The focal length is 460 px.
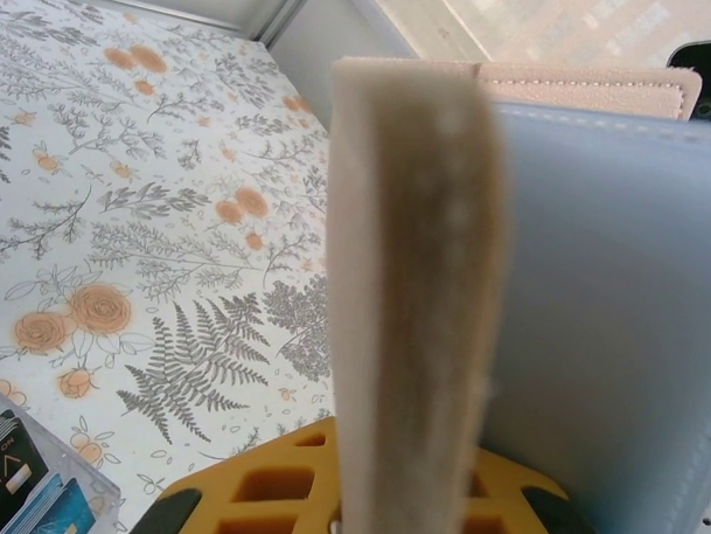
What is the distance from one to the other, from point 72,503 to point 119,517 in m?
0.053

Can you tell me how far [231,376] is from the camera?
36.4cm

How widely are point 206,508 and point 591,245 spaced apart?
6.2 centimetres

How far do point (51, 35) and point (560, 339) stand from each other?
0.534 m

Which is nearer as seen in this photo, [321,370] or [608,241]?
[608,241]

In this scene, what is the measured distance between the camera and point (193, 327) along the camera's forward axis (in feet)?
1.195

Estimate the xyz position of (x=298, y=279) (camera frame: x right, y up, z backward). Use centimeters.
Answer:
(-6.0, -1.4, -48.4)

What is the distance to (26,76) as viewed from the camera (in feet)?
1.256

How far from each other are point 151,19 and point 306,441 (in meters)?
0.634

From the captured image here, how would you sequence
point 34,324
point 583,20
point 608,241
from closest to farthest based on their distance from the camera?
point 608,241
point 34,324
point 583,20

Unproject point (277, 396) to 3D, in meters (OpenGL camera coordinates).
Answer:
(-0.065, -0.108, -0.383)

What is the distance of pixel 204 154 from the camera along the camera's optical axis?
0.490 meters

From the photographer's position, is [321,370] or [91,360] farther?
[321,370]

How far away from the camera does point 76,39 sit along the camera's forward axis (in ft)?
1.474

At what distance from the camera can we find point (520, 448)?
0.074 meters

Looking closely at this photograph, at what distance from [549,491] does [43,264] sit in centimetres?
34.5

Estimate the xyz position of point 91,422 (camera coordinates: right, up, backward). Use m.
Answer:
(-0.162, -0.095, -0.278)

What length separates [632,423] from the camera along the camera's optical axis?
0.212 feet

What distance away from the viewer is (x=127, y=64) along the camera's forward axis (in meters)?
0.482

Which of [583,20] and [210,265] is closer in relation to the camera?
[210,265]

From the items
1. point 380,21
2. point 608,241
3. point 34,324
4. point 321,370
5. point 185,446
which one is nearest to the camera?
point 608,241

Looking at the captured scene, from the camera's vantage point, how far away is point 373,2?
0.732 meters

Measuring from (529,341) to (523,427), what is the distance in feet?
0.049
